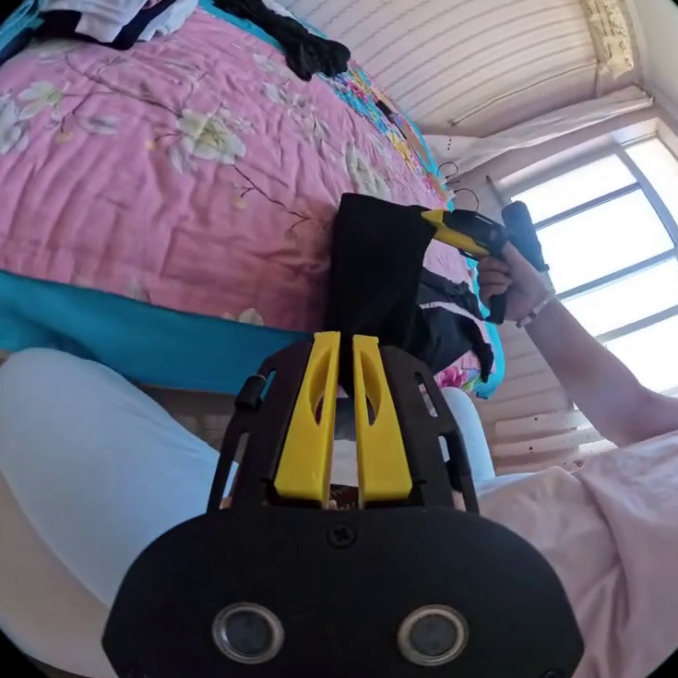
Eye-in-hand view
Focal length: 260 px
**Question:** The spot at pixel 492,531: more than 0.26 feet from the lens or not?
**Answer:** Nope.

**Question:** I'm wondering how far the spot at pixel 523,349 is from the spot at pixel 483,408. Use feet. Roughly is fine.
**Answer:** 2 feet.

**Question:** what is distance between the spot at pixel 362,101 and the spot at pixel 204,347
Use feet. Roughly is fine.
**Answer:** 4 feet.

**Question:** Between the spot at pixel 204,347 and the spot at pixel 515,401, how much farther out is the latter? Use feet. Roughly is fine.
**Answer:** 5 feet.

